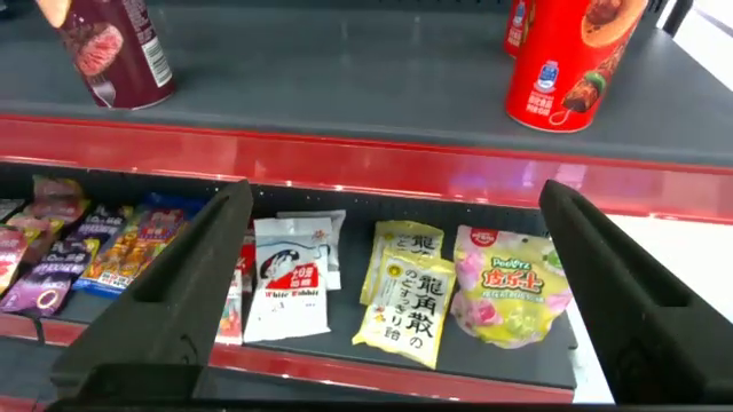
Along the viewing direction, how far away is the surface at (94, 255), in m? 0.717
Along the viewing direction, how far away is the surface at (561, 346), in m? 0.607
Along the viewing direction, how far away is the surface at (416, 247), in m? 0.705
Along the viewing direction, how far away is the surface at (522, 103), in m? 0.269
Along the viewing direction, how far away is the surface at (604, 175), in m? 0.254
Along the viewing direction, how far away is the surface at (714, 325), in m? 0.074
